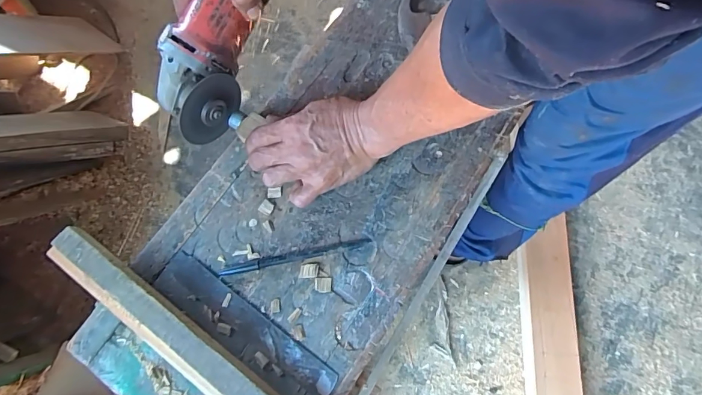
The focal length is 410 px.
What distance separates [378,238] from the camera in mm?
431

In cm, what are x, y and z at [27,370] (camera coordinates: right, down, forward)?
(-55.8, 29.7, 71.2)

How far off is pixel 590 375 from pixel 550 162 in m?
0.58

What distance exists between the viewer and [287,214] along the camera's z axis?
1.462ft

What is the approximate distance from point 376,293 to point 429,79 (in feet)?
0.74

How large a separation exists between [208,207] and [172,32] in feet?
0.59

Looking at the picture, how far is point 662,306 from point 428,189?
0.72 meters

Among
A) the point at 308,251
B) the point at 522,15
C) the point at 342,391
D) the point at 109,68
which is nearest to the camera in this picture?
the point at 522,15

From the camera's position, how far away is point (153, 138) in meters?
1.02

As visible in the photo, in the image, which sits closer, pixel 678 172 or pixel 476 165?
pixel 476 165

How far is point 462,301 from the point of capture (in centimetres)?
86.0

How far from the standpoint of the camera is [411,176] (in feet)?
1.48

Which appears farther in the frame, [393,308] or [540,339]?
[540,339]

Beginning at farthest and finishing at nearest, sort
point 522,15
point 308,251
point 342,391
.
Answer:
point 308,251, point 342,391, point 522,15

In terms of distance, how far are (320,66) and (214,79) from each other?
140 mm

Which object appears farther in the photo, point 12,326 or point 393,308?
point 12,326

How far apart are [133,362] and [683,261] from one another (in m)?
1.03

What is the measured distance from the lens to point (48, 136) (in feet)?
2.69

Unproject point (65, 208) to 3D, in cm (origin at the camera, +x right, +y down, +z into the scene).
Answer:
(-59.9, 2.2, 86.5)

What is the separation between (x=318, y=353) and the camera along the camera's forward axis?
1.308ft

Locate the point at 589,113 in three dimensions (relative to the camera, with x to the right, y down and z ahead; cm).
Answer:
(22.8, -8.0, 39.4)

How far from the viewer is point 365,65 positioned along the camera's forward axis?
0.50 metres

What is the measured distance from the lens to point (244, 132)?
446 millimetres
